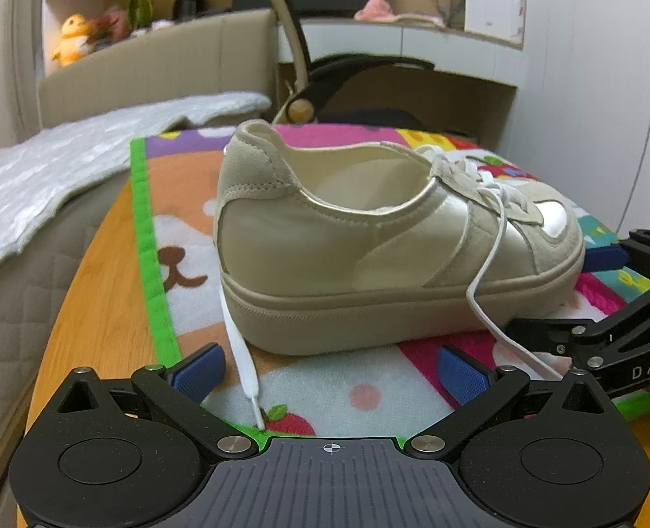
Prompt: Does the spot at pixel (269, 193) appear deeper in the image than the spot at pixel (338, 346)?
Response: no

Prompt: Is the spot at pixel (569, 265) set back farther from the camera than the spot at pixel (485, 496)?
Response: yes

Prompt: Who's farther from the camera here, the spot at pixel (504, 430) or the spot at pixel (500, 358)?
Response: the spot at pixel (500, 358)

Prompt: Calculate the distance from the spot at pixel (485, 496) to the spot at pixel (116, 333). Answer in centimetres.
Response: 19 cm

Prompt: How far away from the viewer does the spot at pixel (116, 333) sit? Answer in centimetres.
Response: 15 cm

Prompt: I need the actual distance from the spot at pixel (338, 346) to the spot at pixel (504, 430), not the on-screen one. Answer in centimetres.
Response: 9 cm

